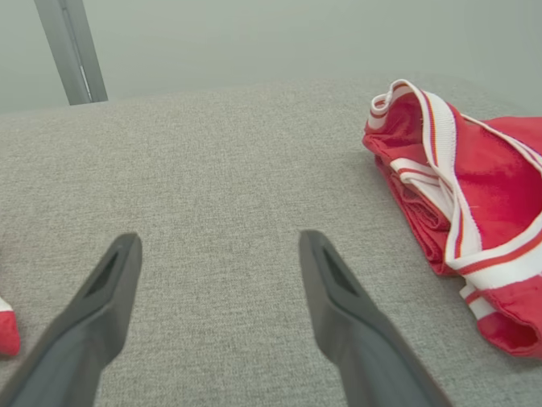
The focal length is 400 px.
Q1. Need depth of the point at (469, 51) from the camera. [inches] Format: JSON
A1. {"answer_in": 31.5}

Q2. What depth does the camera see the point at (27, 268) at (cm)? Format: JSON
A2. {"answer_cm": 20.0}

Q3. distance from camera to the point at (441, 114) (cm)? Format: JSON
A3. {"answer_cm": 24.1}

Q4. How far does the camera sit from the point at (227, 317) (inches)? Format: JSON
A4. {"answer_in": 7.3}

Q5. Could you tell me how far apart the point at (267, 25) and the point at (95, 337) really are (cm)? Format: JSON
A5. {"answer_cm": 70.6}

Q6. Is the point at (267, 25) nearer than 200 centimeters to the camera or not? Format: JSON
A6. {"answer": true}

